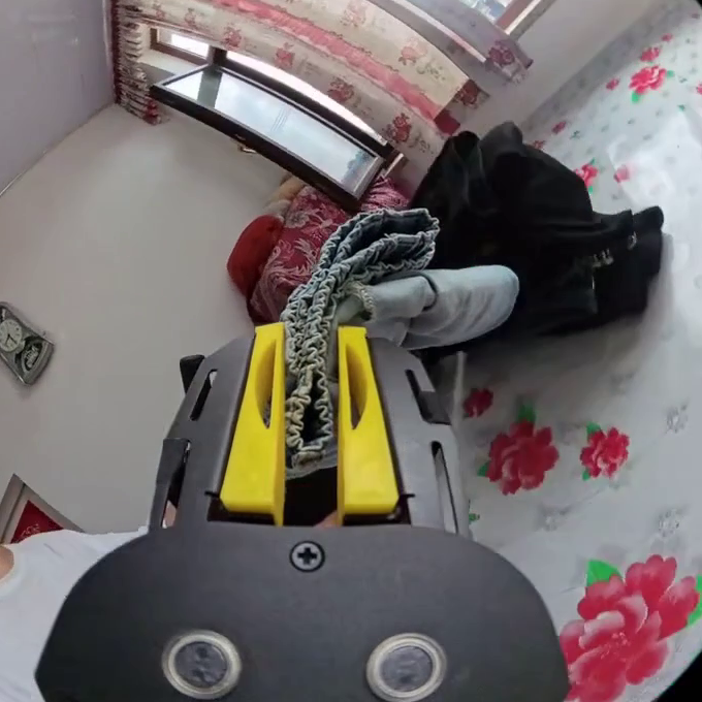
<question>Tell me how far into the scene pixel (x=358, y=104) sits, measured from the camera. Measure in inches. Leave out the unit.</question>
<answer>48.4</answer>
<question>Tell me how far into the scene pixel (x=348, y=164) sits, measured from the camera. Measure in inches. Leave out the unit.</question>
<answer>58.7</answer>
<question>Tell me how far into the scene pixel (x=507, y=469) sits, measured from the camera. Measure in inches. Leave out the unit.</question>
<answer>19.6</answer>
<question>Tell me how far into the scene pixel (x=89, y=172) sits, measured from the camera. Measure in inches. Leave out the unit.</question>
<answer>44.5</answer>
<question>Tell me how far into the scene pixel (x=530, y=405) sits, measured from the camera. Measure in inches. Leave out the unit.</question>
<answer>21.2</answer>
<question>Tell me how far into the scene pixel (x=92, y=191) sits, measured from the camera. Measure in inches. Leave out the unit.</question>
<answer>44.9</answer>
